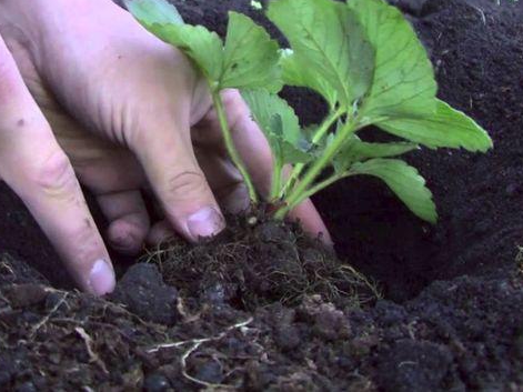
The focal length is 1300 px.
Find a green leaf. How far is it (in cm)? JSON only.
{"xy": [393, 61], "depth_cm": 44.1}
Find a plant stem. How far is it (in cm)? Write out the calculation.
Position in the image: (232, 146)
Edges: (211, 89), (254, 202)
Span in the image = √((254 − 211)² + (202 − 89)²) = 121 px
Real span ≈ 4.7 cm
Depth = focal length × real span ÷ span in the image = 1300 × 4.7 ÷ 121 = 50.5 cm
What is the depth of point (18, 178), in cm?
47.8
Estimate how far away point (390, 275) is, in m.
0.575
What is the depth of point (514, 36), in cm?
66.7
